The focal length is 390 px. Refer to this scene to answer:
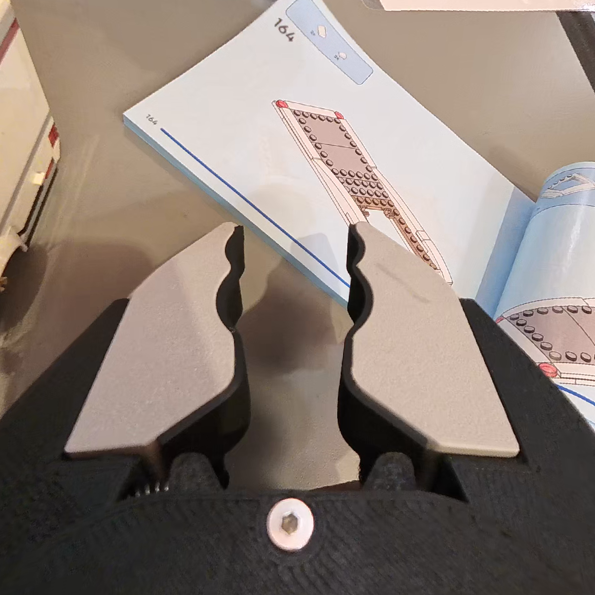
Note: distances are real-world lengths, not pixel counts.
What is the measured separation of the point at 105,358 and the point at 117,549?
0.123 feet

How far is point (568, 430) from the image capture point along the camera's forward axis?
68 mm

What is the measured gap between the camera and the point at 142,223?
150mm

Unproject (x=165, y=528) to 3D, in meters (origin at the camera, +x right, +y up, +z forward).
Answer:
(-0.017, -0.028, 0.053)

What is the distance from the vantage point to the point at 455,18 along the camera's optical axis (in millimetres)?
247

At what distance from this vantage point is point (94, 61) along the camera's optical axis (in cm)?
15.8

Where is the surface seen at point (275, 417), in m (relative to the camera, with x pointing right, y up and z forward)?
(-0.009, -0.043, 0.152)

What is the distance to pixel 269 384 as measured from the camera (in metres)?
0.154

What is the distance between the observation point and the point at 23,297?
13.2cm

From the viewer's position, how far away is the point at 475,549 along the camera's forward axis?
0.169 ft

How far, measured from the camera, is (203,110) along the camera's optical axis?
16.4 cm

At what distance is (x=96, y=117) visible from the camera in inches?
6.03

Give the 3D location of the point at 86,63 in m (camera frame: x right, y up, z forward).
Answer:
(-0.090, 0.101, 0.156)
